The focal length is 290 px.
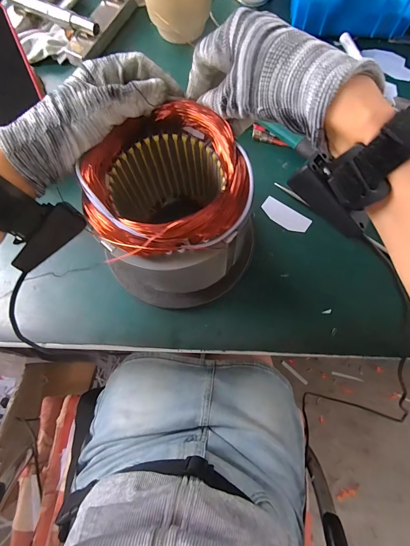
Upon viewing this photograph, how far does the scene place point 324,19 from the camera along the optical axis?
1.566ft

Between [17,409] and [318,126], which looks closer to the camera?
[318,126]

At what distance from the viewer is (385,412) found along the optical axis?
0.942 metres

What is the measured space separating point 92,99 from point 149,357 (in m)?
0.434

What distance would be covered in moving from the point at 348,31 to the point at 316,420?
102.1 cm

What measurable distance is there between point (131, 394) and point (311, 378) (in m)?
0.714

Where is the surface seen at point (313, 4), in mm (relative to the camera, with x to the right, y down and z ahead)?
(171, -423, 462)

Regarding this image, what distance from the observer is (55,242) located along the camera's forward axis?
26.7 cm

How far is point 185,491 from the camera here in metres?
0.304

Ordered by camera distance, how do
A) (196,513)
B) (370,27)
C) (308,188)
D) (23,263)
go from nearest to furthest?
(308,188) → (23,263) → (196,513) → (370,27)

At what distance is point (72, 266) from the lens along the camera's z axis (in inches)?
15.85

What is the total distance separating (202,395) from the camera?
1.599ft

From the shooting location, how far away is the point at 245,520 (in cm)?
32.4

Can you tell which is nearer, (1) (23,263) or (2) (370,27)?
(1) (23,263)

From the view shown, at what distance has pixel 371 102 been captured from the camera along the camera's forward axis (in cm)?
16.3

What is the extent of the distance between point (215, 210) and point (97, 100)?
0.391 feet

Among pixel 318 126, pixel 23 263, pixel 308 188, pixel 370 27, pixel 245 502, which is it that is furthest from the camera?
pixel 370 27

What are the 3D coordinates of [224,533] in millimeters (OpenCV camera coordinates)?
(19, 252, 284)

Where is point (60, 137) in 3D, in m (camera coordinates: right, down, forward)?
(-0.110, -0.104, 0.224)

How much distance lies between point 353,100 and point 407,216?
73mm

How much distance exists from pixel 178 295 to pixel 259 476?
30.3 centimetres

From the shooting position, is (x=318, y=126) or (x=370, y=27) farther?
(x=370, y=27)

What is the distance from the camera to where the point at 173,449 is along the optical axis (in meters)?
0.425
